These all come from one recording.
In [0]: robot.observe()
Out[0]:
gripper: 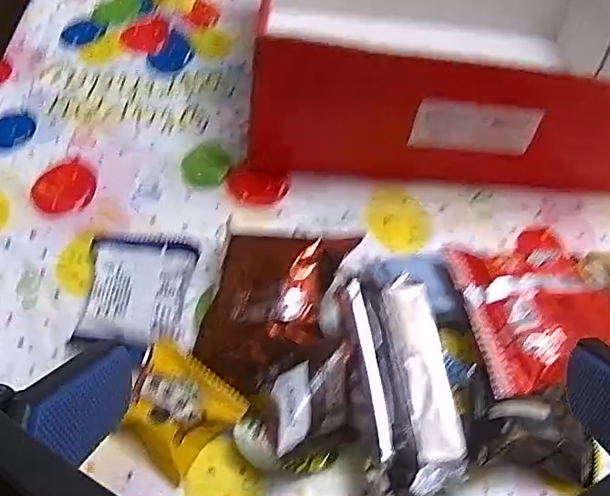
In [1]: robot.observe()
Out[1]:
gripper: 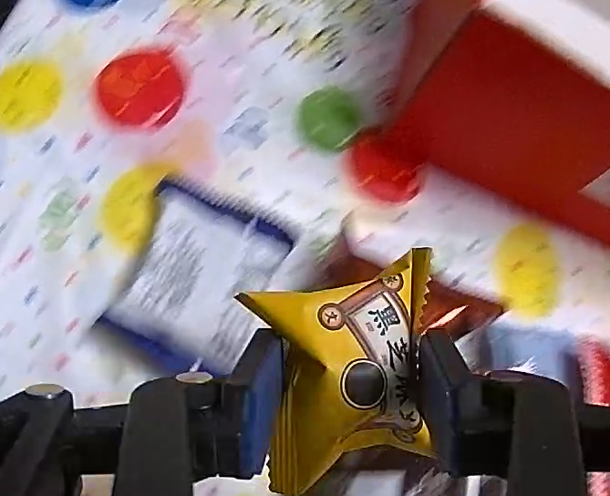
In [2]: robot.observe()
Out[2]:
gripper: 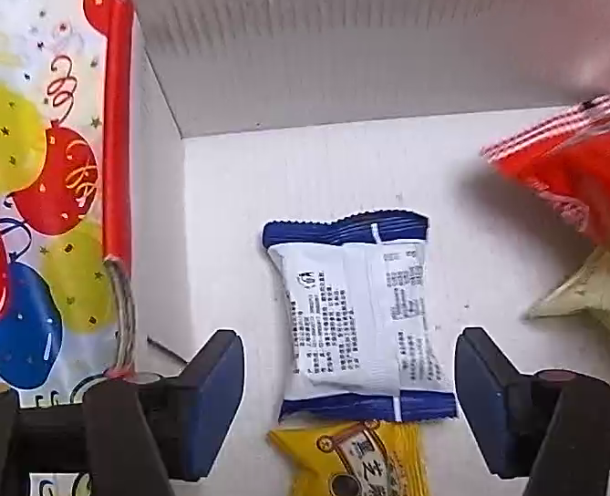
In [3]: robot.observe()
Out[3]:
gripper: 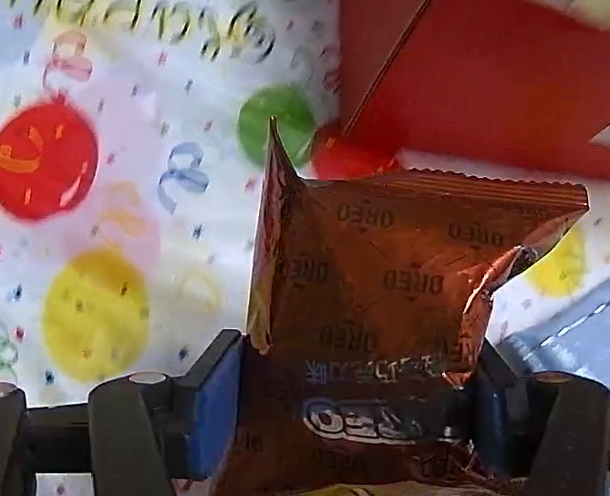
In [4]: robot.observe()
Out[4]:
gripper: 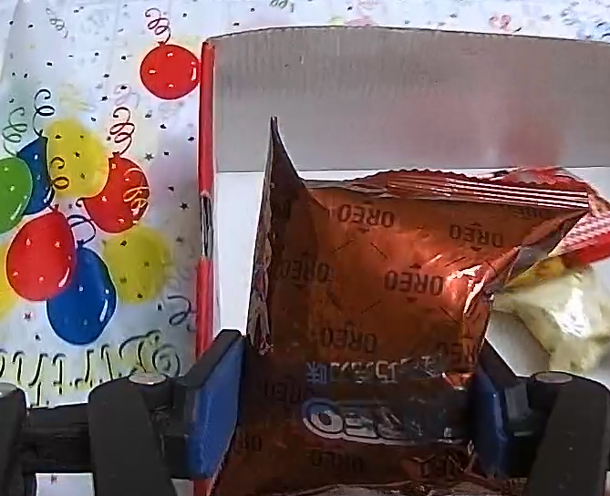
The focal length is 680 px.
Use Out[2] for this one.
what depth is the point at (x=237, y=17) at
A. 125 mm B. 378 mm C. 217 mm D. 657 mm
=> C
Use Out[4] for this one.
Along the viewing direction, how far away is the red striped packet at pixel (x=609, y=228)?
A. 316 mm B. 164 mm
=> A
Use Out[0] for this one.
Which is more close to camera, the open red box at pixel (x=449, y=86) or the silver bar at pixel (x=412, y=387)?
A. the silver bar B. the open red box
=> A
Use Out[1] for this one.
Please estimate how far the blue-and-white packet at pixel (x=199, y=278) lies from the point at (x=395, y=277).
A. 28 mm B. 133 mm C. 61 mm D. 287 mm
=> B
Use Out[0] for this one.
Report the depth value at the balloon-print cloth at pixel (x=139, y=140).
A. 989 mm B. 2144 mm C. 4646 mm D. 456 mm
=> D
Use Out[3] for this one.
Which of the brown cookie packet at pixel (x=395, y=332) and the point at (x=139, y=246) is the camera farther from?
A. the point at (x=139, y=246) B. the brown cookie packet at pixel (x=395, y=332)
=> A
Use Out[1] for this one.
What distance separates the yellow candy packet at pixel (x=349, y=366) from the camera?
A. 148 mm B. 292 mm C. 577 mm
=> A
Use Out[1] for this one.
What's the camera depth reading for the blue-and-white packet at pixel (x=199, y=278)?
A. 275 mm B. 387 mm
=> A
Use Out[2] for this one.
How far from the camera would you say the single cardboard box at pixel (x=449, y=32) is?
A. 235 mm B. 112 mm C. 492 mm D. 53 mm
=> A
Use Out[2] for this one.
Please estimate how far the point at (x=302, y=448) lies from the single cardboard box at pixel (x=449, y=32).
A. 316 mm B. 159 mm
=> B
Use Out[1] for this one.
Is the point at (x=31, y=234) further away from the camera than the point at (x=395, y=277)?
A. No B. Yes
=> B
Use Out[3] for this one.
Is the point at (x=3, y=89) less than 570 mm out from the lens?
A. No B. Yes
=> B
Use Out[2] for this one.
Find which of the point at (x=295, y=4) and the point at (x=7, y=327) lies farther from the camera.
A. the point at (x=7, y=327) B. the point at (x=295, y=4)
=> A
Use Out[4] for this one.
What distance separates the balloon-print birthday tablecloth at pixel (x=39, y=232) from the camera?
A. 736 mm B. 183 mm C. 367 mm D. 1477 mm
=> C
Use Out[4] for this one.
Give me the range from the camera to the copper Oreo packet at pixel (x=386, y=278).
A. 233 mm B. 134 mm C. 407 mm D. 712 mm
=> B
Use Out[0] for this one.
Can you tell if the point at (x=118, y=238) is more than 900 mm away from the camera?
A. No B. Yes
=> A
